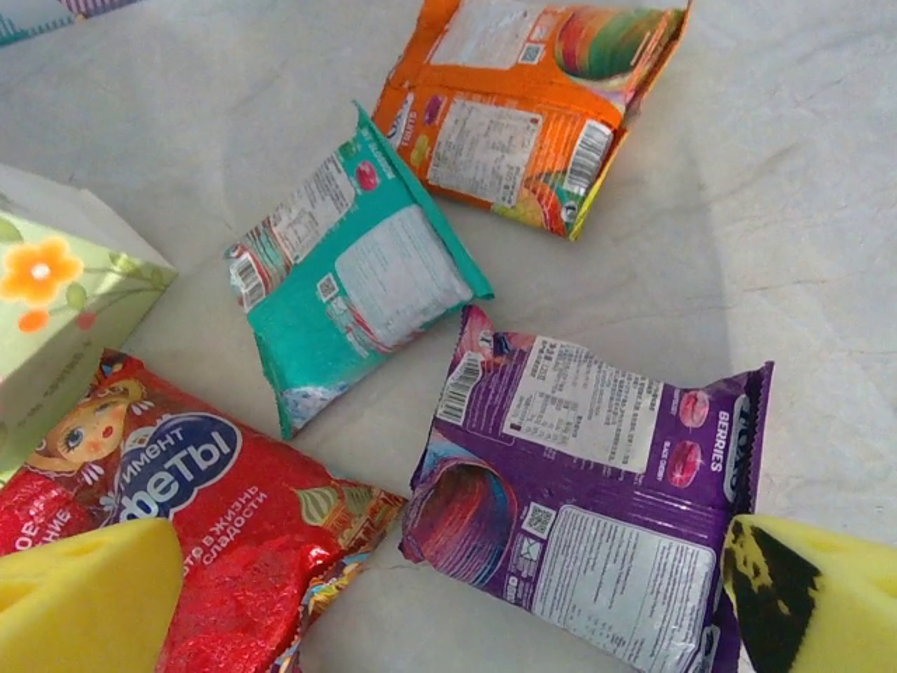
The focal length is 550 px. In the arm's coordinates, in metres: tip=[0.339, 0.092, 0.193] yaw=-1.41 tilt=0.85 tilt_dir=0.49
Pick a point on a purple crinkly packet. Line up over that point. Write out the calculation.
Purple crinkly packet: at (580, 484)
Where the gripper would land: (572, 536)
Gap right in the picture: about 0.005 m
Gap up in the picture: about 0.020 m
Picture right, in the arm's axes = (cos(yaw), sin(yaw)) = (cos(-1.41), sin(-1.41)) = (0.160, -0.987)
Picture up, in the arm's axes = (-sin(yaw), cos(yaw)) = (0.987, 0.160)
Move = gap right * picture right + gap up * picture up = 0.005 * (0.160, -0.987) + 0.020 * (0.987, 0.160) = (0.021, -0.002) m
Goal = tip + move = (0.339, 0.092) + (0.021, -0.002) = (0.360, 0.090) m
Distance to move = sqrt(0.021^2 + (-0.002)^2) = 0.021 m
Lined up before moving (within 0.02 m)? 0.021 >= 0.02, so no
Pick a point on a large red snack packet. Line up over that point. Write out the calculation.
Large red snack packet: at (275, 533)
Where the gripper would land: (572, 536)
Gap right in the picture: about -0.138 m
Gap up in the picture: about 0.002 m
Picture right, in the arm's axes = (cos(yaw), sin(yaw)) = (cos(-1.41), sin(-1.41)) = (0.160, -0.987)
Picture up, in the arm's axes = (-sin(yaw), cos(yaw)) = (0.987, 0.160)
Move = gap right * picture right + gap up * picture up = -0.138 * (0.160, -0.987) + 0.002 * (0.987, 0.160) = (-0.020, 0.137) m
Goal = tip + move = (0.339, 0.092) + (-0.020, 0.137) = (0.319, 0.229) m
Distance to move = sqrt((-0.020)^2 + 0.137^2) = 0.138 m
Lined up before moving (within 0.02 m)? 0.138 >= 0.02, so no
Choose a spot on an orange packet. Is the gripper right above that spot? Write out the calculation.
Orange packet: at (509, 98)
Where the gripper would land: (572, 536)
Gap right in the picture: about -0.015 m
Gap up in the picture: about 0.219 m
Picture right, in the arm's axes = (cos(yaw), sin(yaw)) = (cos(-1.41), sin(-1.41)) = (0.160, -0.987)
Picture up, in the arm's axes = (-sin(yaw), cos(yaw)) = (0.987, 0.160)
Move = gap right * picture right + gap up * picture up = -0.015 * (0.160, -0.987) + 0.219 * (0.987, 0.160) = (0.214, 0.050) m
Goal = tip + move = (0.339, 0.092) + (0.214, 0.050) = (0.553, 0.142) m
Distance to move = sqrt(0.214^2 + 0.050^2) = 0.220 m
Lined up (within 0.02 m)? 0.220 >= 0.02, so no
